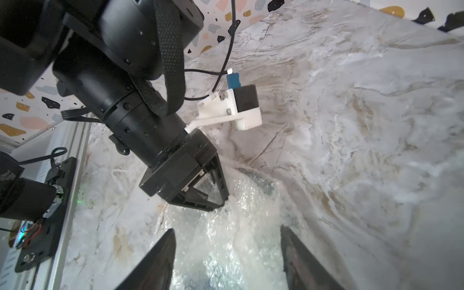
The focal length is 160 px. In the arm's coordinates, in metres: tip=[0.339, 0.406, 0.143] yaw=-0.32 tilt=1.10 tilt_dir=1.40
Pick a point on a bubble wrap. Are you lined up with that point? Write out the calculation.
Bubble wrap: at (228, 251)
Going straight down, the gripper lands at: (252, 250)
Offset right in the picture ≈ -0.025 m
Offset up in the picture ≈ -0.001 m
Picture right, in the arm's axes = (cos(yaw), sin(yaw)) = (cos(-0.32), sin(-0.32)) = (0.949, -0.315)
Picture up, in the arm's axes = (-sin(yaw), cos(yaw)) = (0.315, 0.949)
Move = offset right × picture right + offset up × picture up = -0.025 × (0.949, -0.315) + (-0.001) × (0.315, 0.949) = (-0.024, 0.007) m
Target = tip + move = (0.339, 0.406) + (-0.024, 0.007) = (0.315, 0.413) m
Distance to move = √((-0.024)² + 0.007²) = 0.025 m
Lined up (within 0.02 m)? 0.025 ≥ 0.02, so no
